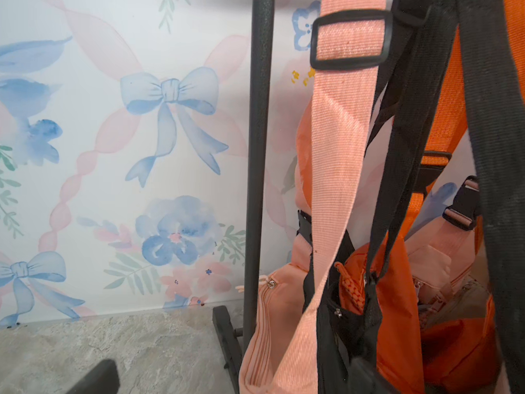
1. Which side edge, right or left, could the black plastic buckle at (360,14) reach with the shorter sideways trip?
Right
2. Would packing the black plastic buckle away shrink the tally of items left of the gripper in the camera's view?
No
